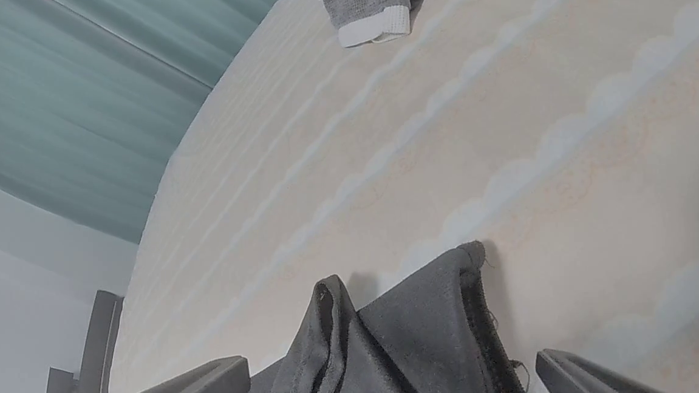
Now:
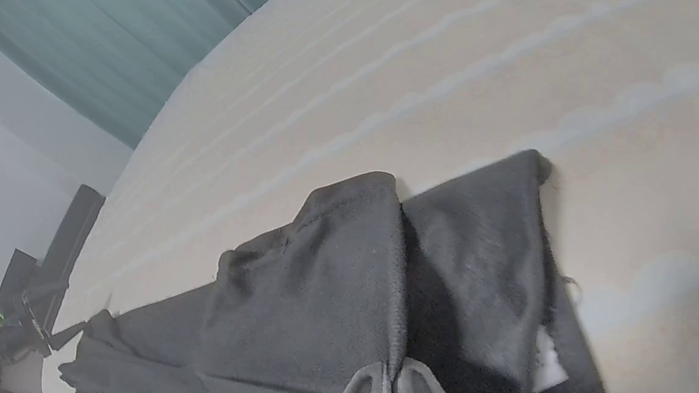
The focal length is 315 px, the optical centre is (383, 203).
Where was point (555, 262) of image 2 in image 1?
[503, 348]
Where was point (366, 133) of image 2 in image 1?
[321, 225]
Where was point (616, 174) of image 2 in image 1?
[550, 237]
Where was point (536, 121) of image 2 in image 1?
[465, 189]
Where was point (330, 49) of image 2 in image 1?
[278, 130]
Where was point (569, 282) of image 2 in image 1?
[517, 365]
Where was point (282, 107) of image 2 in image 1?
[249, 201]
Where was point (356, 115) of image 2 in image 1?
[310, 204]
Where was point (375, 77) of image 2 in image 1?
[319, 159]
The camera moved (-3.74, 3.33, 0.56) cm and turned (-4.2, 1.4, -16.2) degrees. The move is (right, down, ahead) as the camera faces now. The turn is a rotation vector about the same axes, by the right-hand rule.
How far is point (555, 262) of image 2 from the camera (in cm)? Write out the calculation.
Match in image 1: (503, 348)
Lens distortion: too large to triangulate
Estimated depth ≈ 10.4 cm
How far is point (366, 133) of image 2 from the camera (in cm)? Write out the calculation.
Match in image 1: (321, 225)
Lens distortion: small
With the camera's turn undone = (321, 225) rotated by (4.2, -1.4, 16.2) degrees = (313, 183)
Disparity in x = 313 − 366 = -53 px
Pixels from centre = 313 − 383 = -70 px
Depth = (focal length × move right − pixels from centre × move ahead) ÷ disparity = (315 × (-3.74) − (-70) × 0.56) ÷ (-53) = (-1178.1 − (-39.2)) ÷ (-53) = -1138.9 ÷ (-53) = 21.5 cm
